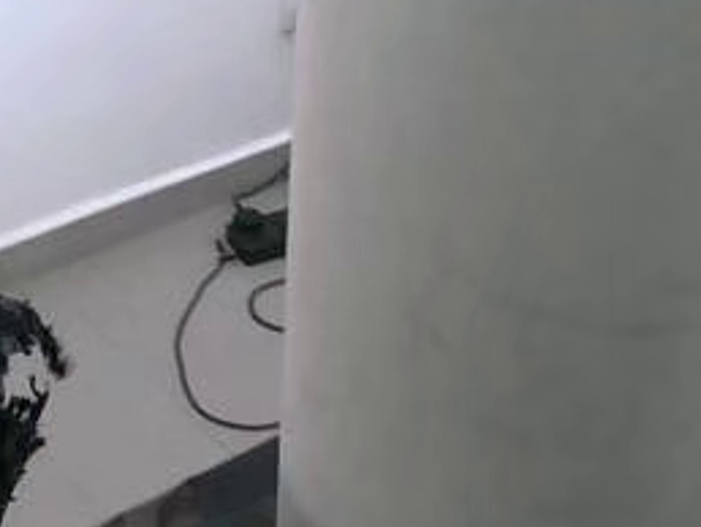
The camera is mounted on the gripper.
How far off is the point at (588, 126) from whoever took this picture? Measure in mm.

49

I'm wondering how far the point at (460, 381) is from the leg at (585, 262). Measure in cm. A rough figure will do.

1

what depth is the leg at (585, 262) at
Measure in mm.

53

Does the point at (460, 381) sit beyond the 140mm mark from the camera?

No

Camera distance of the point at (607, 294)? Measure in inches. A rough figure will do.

2

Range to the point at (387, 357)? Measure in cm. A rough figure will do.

6

